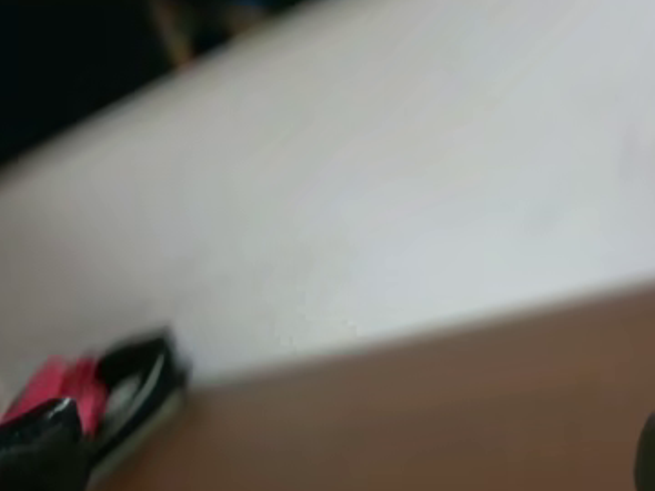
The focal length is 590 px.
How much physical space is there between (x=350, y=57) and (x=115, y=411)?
1.732 ft

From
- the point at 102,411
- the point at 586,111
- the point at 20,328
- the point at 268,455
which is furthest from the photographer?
the point at 20,328

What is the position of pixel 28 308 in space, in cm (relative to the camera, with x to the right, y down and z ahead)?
(-47.7, 9.9, 97.8)

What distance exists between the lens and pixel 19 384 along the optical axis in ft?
3.502

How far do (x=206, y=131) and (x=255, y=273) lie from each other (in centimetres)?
19.1

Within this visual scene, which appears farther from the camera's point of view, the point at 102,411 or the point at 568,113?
the point at 102,411

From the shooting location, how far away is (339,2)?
0.597 m

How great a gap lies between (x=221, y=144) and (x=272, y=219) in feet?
0.358

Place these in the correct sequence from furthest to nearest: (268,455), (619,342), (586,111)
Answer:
(268,455) > (586,111) > (619,342)

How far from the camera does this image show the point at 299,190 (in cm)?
70.3

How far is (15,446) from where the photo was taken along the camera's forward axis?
0.080 meters

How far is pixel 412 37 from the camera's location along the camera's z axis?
1.911 ft

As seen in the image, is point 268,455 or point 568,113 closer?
point 568,113

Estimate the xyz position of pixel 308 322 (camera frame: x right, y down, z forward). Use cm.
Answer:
(-2.3, 9.9, 77.5)

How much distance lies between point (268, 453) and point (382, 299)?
222 mm

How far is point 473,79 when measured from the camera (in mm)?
576

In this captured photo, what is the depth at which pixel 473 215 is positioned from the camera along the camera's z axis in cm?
63.4

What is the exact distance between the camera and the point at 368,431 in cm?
56.0

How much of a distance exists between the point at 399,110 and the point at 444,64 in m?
0.068

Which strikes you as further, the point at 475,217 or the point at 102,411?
the point at 102,411

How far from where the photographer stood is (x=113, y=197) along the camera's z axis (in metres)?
0.817

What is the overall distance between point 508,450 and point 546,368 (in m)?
0.106

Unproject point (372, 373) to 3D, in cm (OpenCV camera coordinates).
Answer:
(5.1, 14.2, 66.5)
